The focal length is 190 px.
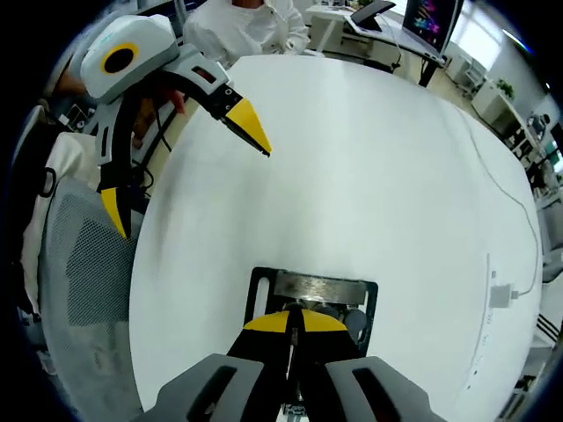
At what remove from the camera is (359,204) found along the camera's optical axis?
0.212 meters

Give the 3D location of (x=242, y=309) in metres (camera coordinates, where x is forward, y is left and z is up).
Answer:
(0.180, 0.052, -0.092)

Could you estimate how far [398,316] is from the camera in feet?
0.570

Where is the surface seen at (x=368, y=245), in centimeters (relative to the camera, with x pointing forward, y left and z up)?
(19.8, -8.7, -2.5)

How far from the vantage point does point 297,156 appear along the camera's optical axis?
232 mm

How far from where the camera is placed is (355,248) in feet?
0.649

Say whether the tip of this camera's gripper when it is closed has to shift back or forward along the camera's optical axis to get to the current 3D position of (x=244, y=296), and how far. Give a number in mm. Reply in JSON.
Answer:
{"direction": "forward", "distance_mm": 58}

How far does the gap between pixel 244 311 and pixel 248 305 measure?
1.0 cm

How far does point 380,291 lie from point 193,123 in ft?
1.245

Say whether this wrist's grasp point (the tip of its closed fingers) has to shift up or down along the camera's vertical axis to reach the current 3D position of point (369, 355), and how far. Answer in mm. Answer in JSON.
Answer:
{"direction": "down", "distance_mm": 90}

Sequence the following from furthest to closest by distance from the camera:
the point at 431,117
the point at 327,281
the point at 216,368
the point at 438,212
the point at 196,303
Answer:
the point at 431,117
the point at 438,212
the point at 196,303
the point at 327,281
the point at 216,368

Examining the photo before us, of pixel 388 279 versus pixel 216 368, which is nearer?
pixel 216 368

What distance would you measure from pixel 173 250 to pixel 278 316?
173 millimetres

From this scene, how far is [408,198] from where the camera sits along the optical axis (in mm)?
215

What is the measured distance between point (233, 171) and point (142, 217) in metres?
0.162

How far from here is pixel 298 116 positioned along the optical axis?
0.837 feet

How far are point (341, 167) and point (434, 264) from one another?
0.180m

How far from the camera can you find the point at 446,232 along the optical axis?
201mm

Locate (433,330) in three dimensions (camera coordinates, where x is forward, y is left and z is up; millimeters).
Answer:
(164, -189, -142)

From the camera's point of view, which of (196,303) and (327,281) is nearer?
(327,281)

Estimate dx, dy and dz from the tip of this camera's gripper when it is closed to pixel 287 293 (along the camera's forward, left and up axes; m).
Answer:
(0.018, 0.007, 0.006)

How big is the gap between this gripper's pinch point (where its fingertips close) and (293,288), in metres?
0.021

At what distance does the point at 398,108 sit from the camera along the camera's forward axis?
0.888ft

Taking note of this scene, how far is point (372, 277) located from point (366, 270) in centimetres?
1.1

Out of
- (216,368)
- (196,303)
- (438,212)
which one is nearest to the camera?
(216,368)

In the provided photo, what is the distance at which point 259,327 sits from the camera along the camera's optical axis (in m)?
0.083

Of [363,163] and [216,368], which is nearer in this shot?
[216,368]
